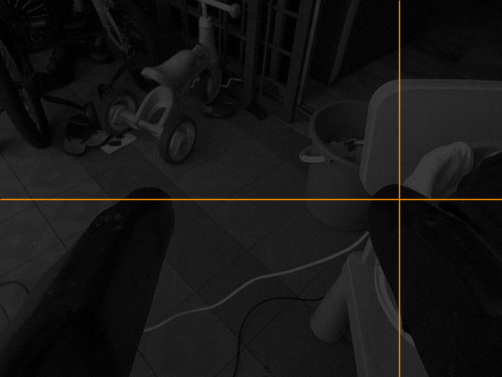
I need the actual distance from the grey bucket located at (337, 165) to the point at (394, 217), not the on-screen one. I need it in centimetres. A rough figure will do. 85
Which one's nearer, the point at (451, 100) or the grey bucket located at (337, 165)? point at (451, 100)
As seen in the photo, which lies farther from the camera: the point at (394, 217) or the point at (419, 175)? point at (419, 175)
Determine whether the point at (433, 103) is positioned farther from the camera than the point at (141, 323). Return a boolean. true
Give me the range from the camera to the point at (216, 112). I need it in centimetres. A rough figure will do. 144
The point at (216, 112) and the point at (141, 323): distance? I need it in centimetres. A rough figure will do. 141
